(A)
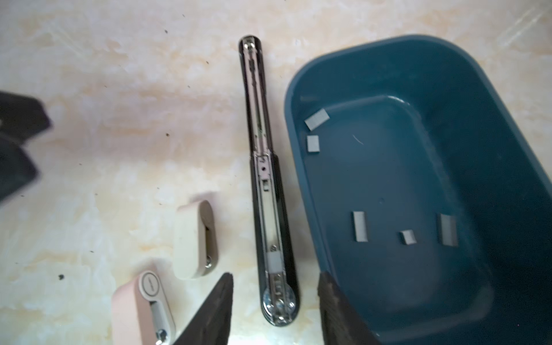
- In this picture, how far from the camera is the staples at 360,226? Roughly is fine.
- 19 centimeters.
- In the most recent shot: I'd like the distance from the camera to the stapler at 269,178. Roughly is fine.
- 18 centimeters.
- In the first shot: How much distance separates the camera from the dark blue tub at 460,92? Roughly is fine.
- 17 centimeters.
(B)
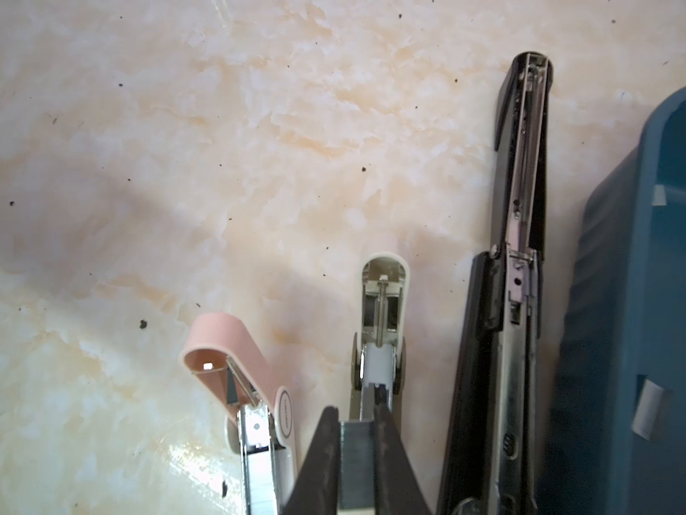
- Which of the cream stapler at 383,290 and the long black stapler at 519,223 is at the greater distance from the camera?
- The long black stapler.
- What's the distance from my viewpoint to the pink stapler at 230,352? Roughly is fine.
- 11 centimeters.
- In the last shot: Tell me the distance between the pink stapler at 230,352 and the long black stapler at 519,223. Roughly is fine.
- 16 centimeters.
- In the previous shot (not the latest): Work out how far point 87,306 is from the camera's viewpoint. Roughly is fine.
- 19 centimeters.
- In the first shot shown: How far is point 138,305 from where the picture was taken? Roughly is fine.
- 16 centimeters.
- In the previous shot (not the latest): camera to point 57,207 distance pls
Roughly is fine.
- 22 centimeters.
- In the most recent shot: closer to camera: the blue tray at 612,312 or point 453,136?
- The blue tray at 612,312.
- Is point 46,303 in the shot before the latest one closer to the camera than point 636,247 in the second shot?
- No.
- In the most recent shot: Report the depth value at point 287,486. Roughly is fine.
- 14 centimeters.
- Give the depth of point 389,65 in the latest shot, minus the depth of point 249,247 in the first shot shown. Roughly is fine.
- 4 centimeters.
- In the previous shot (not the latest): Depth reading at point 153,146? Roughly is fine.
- 23 centimeters.
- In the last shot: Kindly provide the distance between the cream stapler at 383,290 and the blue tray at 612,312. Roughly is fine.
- 9 centimeters.
